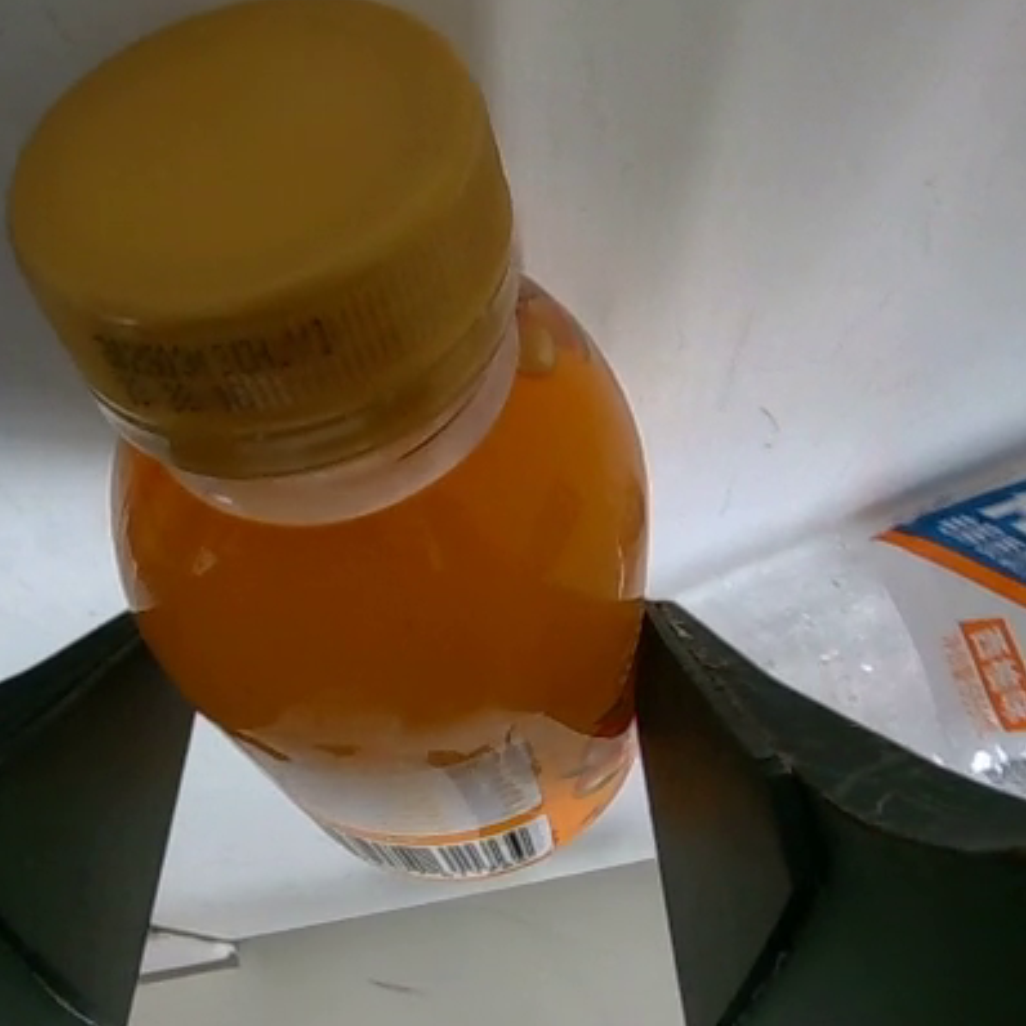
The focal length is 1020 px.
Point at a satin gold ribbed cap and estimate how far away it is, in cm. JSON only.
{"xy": [259, 210], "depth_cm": 7.6}
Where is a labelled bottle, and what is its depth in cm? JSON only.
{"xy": [380, 475], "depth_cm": 9.1}
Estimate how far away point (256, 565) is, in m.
0.100
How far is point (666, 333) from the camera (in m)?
0.158
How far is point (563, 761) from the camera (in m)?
0.129
